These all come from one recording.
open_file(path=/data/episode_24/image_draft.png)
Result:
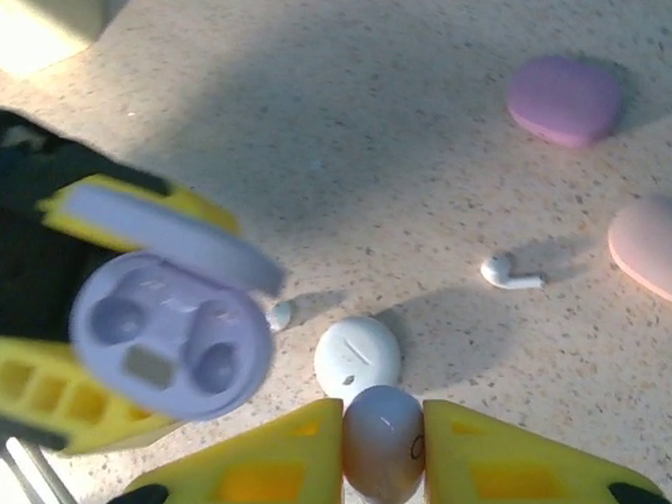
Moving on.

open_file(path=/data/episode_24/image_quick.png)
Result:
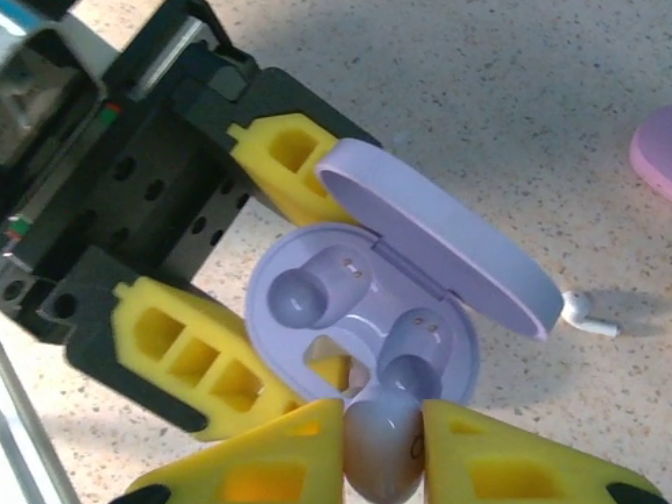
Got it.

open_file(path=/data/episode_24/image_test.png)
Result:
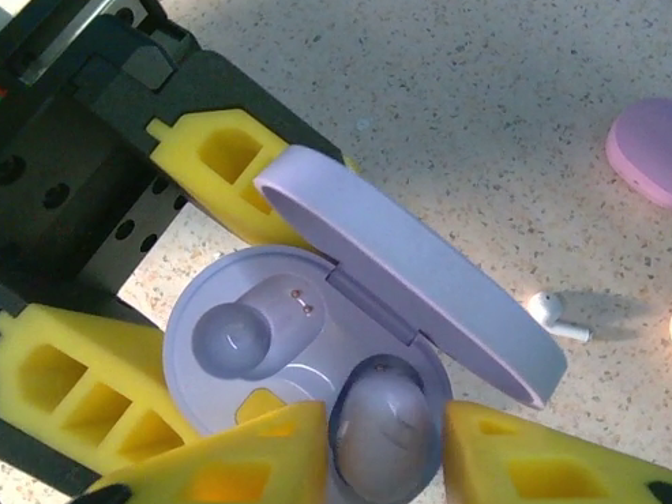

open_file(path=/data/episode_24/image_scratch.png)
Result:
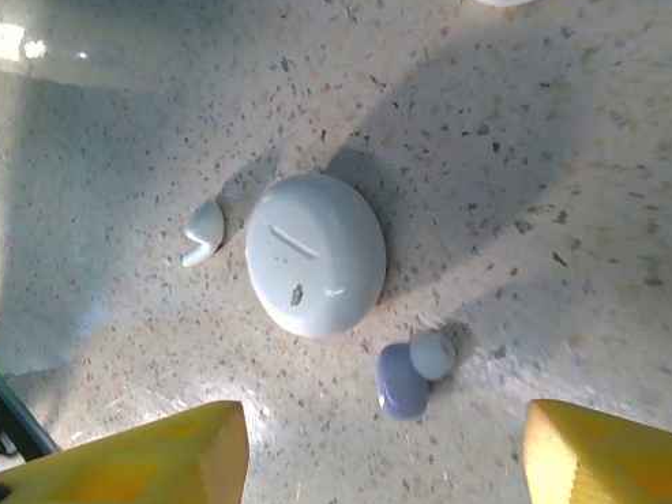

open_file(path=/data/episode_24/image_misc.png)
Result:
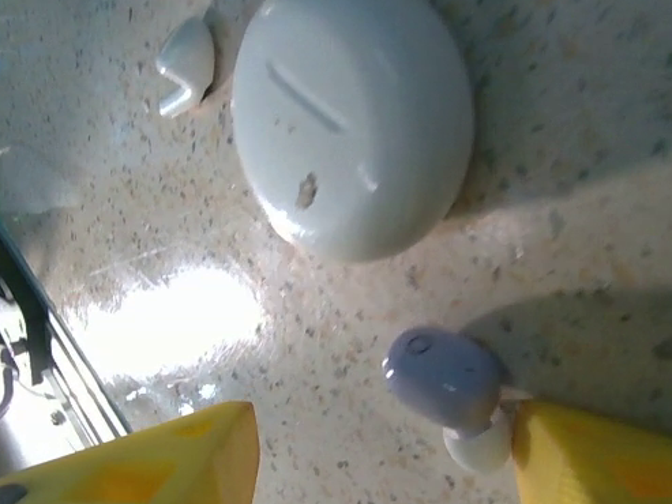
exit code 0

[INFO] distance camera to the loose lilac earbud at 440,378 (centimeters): 9.0
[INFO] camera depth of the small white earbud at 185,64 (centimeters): 13.1
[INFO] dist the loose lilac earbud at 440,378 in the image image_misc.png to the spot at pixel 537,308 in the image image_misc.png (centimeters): 2.0
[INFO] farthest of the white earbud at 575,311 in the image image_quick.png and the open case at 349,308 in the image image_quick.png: white earbud
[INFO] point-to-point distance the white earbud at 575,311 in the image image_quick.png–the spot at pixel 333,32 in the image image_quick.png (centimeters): 23.3
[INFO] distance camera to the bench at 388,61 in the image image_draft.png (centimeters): 34.6
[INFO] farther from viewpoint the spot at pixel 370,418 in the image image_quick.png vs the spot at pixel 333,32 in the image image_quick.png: spot at pixel 333,32 in the image image_quick.png
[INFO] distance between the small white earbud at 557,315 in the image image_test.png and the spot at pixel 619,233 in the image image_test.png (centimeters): 5.5
